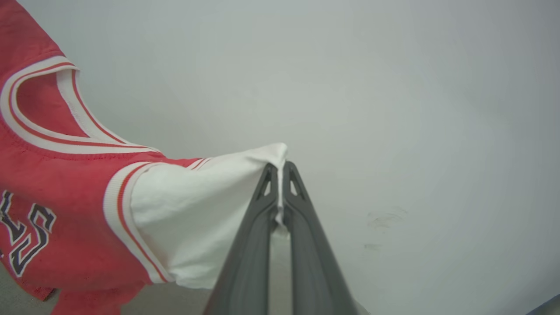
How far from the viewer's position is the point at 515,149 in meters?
0.44

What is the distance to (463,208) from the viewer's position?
0.51 metres

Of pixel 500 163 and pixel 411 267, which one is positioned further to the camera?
pixel 411 267

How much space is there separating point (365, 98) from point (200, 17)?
0.41m

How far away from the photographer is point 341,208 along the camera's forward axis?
22.58 inches

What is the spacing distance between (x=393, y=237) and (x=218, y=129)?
55.7 centimetres

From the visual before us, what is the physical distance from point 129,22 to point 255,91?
0.36 meters

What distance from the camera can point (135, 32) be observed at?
0.51 metres

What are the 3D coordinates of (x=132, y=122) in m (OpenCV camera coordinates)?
(-0.427, -0.094, 0.608)

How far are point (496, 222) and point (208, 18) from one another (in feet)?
2.77

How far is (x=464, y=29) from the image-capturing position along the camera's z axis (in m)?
0.34

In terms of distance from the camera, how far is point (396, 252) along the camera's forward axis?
0.59m

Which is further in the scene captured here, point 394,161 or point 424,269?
point 424,269

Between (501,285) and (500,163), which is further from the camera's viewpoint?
(501,285)

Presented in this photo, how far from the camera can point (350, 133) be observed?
1.630 feet

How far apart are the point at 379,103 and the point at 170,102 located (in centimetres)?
51.7

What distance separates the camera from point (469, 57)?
1.175 feet

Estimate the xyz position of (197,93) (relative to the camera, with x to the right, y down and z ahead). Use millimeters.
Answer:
(-206, -154, 537)

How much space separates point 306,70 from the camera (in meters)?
0.47

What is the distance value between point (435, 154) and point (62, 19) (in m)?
1.01

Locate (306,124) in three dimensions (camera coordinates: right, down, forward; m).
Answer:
(0.066, -0.074, 0.510)
